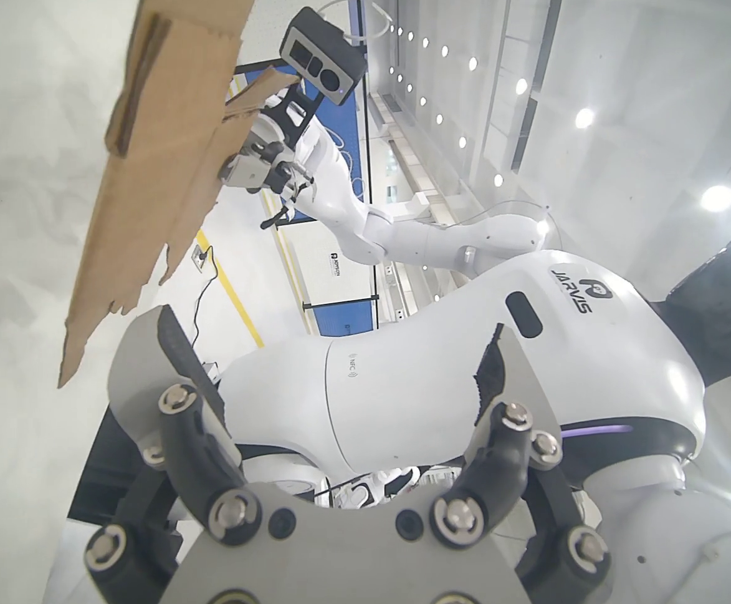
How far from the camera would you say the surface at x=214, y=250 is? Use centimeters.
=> 183.5 cm
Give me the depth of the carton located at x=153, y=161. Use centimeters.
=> 9.8 cm
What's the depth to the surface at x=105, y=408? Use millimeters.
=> 255 mm
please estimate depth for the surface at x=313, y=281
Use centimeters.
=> 390.0 cm
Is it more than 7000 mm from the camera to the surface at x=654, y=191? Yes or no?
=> No
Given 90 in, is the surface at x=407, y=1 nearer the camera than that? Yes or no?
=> No
